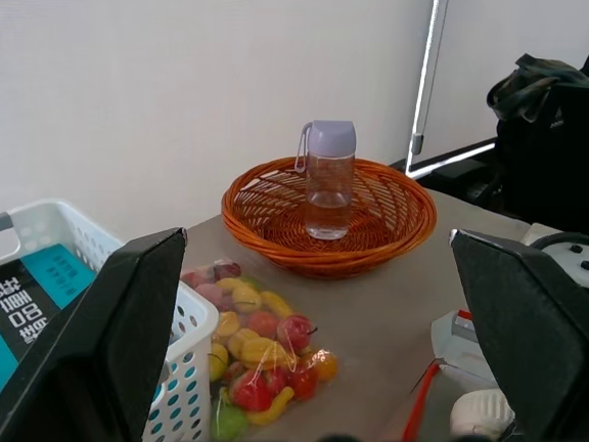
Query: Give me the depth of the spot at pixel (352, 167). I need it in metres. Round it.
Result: 0.51 m.
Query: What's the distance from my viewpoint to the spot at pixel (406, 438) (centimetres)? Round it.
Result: 30 cm.
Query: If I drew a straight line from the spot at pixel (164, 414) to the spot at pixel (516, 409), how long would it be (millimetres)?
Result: 240 mm.
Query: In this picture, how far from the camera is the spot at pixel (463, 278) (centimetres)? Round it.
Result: 10 cm.
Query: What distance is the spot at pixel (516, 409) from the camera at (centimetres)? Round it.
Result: 8 cm.
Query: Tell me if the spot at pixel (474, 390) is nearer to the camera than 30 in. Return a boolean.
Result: True
